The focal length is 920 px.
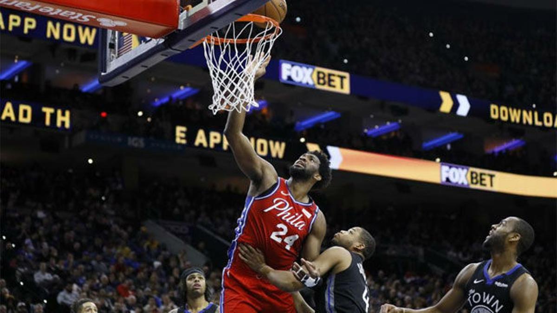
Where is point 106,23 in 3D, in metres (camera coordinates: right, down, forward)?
(-1.28, -0.99, 6.88)

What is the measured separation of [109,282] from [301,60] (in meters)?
11.1

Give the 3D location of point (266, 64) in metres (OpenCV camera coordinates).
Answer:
(-0.09, -0.72, 7.23)

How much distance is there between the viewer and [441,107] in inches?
1081

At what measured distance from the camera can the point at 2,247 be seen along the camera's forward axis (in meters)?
18.0

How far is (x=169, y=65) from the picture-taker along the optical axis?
26891 mm

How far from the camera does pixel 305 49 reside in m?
28.6

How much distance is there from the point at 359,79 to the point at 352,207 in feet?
18.2

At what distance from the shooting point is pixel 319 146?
25875 mm

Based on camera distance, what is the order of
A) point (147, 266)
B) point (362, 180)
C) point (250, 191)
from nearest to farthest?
1. point (250, 191)
2. point (147, 266)
3. point (362, 180)

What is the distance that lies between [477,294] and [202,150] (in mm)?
20888

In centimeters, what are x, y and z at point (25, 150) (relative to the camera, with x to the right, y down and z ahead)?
(-756, -18, 2758)

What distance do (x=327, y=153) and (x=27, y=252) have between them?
1005 centimetres

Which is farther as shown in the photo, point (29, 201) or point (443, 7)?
point (443, 7)

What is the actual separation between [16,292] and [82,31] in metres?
8.00

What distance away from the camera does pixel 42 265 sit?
16641 millimetres

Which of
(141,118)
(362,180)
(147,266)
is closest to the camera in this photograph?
(147,266)

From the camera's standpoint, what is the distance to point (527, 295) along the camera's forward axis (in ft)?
20.2

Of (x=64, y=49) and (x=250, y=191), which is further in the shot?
(x=64, y=49)

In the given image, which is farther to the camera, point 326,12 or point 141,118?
point 326,12

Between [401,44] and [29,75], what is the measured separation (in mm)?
12704

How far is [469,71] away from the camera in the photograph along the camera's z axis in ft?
106

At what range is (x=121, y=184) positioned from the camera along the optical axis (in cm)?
2614
